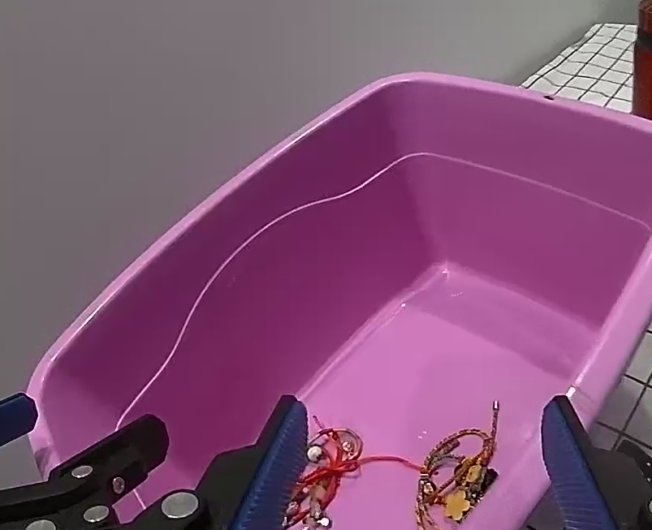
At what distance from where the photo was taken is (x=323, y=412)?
39.0cm

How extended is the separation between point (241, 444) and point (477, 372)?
195 millimetres

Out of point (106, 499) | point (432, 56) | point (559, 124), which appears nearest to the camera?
point (106, 499)

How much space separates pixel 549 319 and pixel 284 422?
1.081 feet

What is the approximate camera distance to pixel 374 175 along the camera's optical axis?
384 mm

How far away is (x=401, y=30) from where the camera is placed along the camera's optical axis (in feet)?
1.65

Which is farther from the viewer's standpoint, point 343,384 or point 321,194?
point 343,384

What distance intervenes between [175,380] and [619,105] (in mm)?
627

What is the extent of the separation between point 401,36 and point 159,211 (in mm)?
316

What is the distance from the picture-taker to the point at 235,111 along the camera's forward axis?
42.4cm

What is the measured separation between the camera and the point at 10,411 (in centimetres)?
19.0

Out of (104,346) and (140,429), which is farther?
(104,346)

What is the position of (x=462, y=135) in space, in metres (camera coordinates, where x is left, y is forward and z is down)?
(-0.098, 0.350, -0.096)

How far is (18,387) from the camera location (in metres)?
0.36

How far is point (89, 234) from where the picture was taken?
1.232 ft

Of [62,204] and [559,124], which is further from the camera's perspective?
[62,204]

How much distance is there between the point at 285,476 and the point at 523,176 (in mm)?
293

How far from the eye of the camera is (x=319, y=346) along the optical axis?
40.7cm

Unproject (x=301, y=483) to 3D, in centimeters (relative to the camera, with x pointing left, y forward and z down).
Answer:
(2.3, 34.6, 16.0)

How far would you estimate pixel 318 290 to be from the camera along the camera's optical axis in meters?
0.39

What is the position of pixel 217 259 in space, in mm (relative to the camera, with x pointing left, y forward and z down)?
(72, 323, -4)

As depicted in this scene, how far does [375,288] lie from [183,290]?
17.6 cm

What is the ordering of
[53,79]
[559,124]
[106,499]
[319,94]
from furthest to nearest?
1. [319,94]
2. [53,79]
3. [559,124]
4. [106,499]
